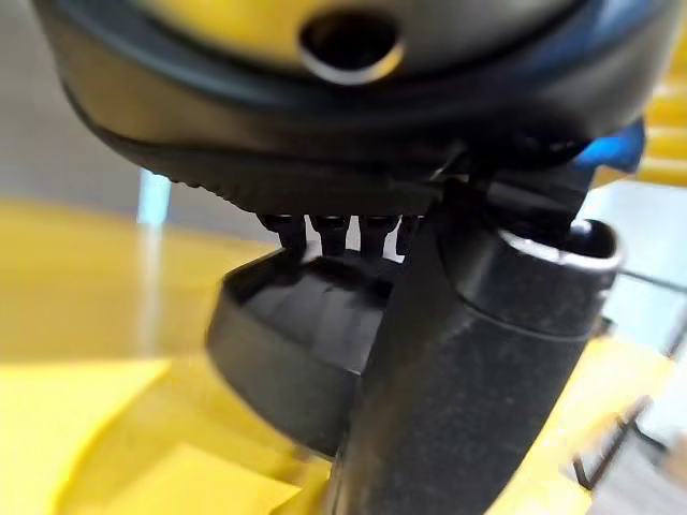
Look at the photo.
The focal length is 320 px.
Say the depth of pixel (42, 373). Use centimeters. 12.9 centimeters.
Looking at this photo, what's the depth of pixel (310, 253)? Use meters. 0.173 meters.
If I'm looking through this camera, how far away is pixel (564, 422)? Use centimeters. 23.3 centimeters.
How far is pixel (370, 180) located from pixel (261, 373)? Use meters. 0.102 meters.
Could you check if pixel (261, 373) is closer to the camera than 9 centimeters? No.
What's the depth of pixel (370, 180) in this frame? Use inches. 2.6 inches.
